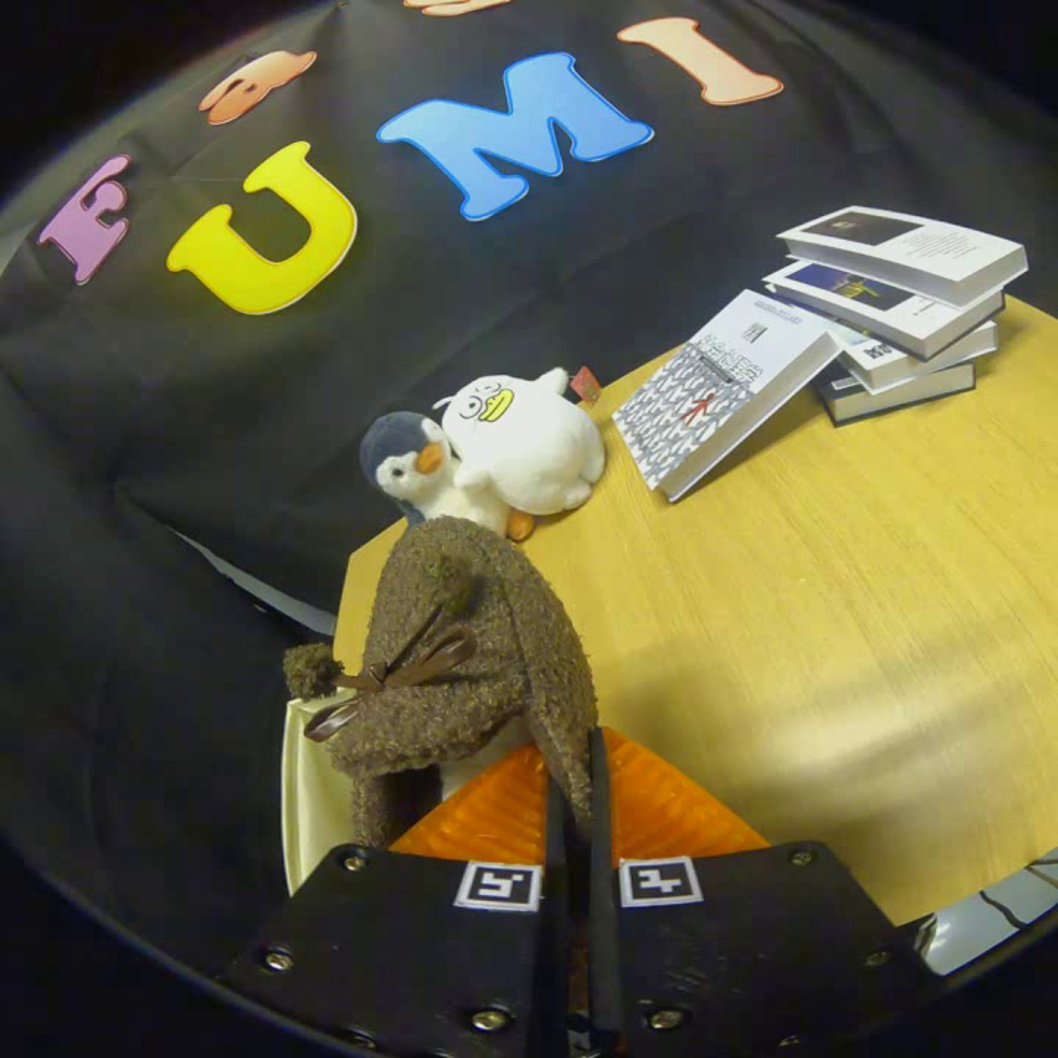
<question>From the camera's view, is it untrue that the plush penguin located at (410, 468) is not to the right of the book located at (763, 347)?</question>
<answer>No</answer>
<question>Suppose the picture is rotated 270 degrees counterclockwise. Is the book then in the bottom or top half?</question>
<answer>Bottom</answer>
